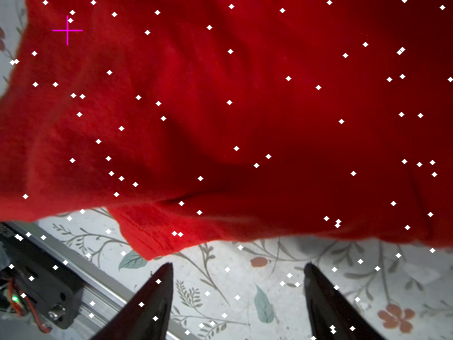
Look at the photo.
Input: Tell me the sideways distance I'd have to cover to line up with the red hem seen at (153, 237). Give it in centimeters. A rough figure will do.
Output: left 5 centimetres
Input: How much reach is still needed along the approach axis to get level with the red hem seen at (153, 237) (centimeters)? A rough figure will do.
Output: around 2 centimetres
